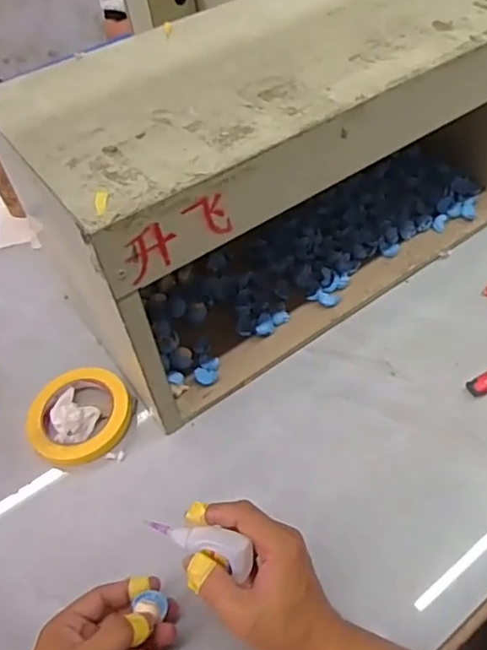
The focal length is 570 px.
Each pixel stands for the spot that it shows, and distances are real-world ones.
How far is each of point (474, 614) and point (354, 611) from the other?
0.10 meters

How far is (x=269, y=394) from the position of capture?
0.63m

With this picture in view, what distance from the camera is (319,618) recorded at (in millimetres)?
423

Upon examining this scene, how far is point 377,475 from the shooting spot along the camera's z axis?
562 millimetres

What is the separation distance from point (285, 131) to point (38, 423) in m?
0.40

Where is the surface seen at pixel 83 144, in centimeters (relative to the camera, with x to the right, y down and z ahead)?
(-13.8, -15.6, 50.0)

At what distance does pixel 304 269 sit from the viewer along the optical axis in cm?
72.2

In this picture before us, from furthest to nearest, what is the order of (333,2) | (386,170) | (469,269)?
(386,170) → (469,269) → (333,2)

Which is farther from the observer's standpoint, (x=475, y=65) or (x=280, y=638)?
(x=475, y=65)

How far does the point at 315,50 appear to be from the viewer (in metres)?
0.58

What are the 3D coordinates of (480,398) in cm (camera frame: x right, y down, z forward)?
(25.4, 7.7, 60.6)

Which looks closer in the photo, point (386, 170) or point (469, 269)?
point (469, 269)

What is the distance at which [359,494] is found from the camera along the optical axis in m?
0.55

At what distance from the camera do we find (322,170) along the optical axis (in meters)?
0.52

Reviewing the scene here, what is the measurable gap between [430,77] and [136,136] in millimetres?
280

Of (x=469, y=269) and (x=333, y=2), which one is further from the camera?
(x=469, y=269)

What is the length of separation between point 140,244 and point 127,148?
0.10 meters

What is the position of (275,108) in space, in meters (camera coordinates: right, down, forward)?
(0.029, -0.194, 0.506)

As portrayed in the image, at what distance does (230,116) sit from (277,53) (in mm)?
127

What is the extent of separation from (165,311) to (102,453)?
0.18 m

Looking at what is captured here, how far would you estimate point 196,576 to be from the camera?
434 mm

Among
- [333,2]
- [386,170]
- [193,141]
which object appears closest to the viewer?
[193,141]

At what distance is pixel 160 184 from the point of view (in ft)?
1.47
